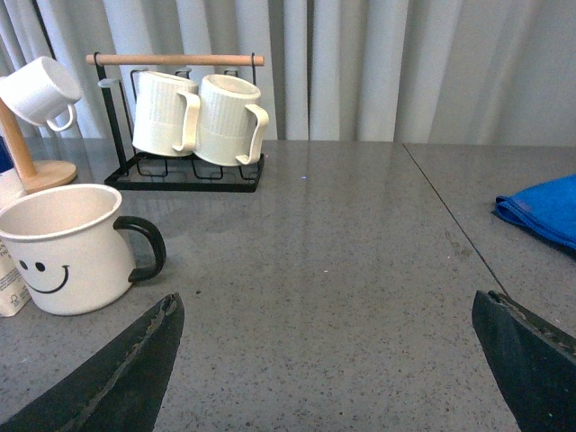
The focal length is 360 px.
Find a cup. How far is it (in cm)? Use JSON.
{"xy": [68, 248], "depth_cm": 27.1}
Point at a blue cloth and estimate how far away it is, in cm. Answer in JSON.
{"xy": [544, 209], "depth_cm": 42.8}
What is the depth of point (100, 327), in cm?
29.9
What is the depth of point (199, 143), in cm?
47.0
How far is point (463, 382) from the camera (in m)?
0.253
